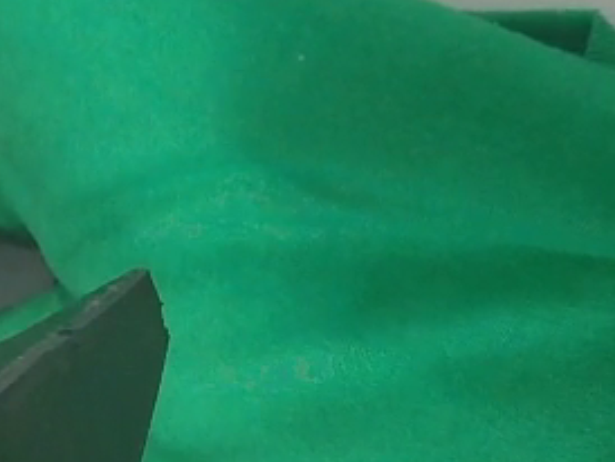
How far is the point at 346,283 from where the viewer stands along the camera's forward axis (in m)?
0.19

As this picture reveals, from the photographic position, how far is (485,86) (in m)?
0.15

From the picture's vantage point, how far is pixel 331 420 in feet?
0.69

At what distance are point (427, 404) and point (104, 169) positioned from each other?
9.6 cm

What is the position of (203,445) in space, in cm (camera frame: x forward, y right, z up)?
(24.4, -2.7, -5.7)

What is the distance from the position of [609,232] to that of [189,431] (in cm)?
14.0

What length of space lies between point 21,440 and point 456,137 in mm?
87

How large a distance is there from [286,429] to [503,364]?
6.7 centimetres

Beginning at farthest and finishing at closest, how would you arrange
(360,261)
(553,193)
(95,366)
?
(360,261) > (553,193) > (95,366)

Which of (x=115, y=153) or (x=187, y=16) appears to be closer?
(x=187, y=16)

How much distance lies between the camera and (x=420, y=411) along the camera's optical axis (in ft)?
0.64

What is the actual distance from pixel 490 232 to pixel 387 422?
60 mm

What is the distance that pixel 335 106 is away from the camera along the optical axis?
6.70 inches

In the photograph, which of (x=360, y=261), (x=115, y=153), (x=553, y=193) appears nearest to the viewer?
(x=553, y=193)

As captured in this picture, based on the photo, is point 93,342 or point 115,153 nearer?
point 93,342

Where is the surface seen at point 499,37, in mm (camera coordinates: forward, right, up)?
(150, 34, 34)

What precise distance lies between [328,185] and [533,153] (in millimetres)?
47

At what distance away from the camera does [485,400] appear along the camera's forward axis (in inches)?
7.15

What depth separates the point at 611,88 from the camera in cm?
14.1

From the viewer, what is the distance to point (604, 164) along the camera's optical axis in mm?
140

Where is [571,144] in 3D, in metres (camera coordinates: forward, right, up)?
(0.142, 0.044, 0.014)

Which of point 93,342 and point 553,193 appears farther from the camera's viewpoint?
point 553,193

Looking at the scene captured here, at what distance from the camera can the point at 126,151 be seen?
0.21m
